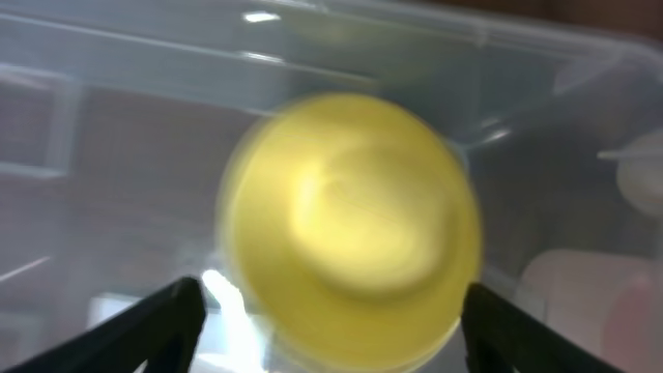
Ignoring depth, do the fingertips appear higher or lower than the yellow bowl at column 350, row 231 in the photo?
lower
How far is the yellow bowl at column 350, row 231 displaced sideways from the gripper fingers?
1 centimeter right
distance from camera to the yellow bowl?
18 centimeters
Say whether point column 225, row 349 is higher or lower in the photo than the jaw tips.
lower
